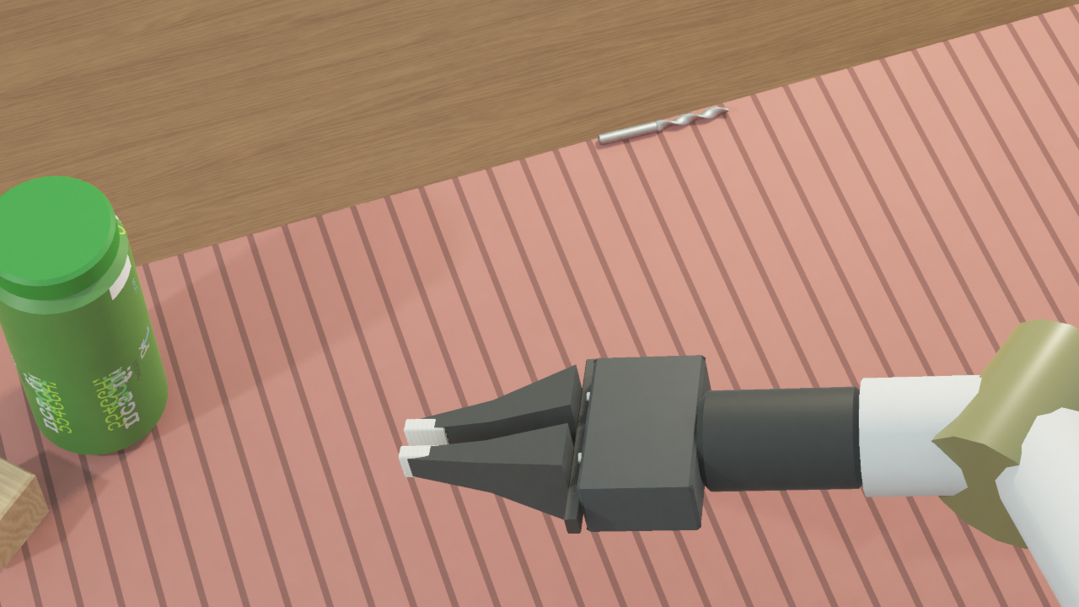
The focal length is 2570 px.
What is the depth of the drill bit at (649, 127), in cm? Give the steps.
True size ~ 7.1 cm
Endpoints: (599, 140), (727, 109)
Size in pixels = sqrt((727 - 599)**2 + (140 - 109)**2) = 132 px
Distance from the camera = focal length * true size / size in pixels = 2570 * 7.1 / 132 = 138.2 cm
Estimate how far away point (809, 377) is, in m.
1.266
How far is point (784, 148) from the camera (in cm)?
134.9
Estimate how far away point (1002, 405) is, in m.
1.040
